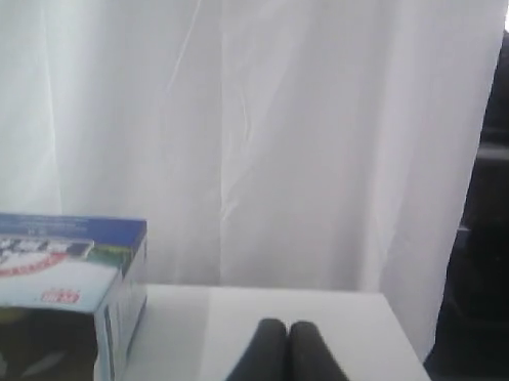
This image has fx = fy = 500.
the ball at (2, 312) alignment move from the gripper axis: 25.0 cm to the left / 16.0 cm down
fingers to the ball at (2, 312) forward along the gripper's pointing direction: 29.9 cm
